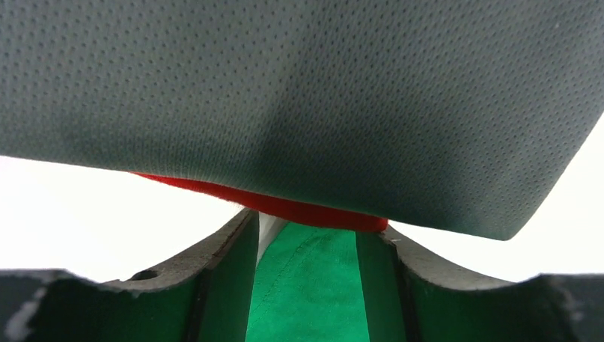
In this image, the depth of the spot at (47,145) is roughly 6.9 centimeters.
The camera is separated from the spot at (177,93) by 6.4 centimeters.
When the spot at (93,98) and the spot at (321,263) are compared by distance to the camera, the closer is the spot at (93,98).
